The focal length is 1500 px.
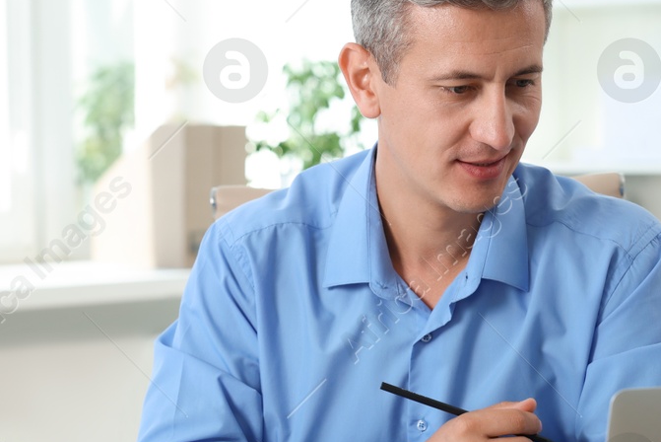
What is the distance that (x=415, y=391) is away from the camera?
5.40 ft

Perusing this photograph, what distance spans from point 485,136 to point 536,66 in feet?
0.37

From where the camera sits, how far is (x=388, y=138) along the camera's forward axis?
5.66ft

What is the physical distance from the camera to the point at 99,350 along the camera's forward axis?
3090mm

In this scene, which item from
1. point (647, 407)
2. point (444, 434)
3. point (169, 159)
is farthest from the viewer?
point (169, 159)

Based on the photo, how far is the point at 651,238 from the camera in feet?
5.55

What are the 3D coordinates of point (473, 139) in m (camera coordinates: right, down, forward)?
(0.15, -0.09, 1.61)

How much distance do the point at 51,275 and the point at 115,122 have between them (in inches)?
21.4

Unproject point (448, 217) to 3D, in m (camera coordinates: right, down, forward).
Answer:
(0.14, 0.00, 1.73)

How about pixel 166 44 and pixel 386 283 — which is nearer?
pixel 386 283

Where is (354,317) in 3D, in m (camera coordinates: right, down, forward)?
(0.03, 0.11, 1.67)

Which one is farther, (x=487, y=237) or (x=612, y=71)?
(x=612, y=71)

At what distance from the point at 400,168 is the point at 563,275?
0.23 meters

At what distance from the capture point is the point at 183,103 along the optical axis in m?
3.69

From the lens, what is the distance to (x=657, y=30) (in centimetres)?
362

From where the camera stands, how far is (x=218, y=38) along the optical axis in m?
3.78

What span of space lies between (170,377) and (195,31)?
2212 mm

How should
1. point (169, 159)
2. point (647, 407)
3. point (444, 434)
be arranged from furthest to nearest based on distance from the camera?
point (169, 159) → point (444, 434) → point (647, 407)

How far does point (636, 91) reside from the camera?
11.7 ft

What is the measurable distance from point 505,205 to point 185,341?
40cm

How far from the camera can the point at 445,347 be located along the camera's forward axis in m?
1.65

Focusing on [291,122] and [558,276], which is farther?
[291,122]

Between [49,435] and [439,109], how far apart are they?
1.61 m
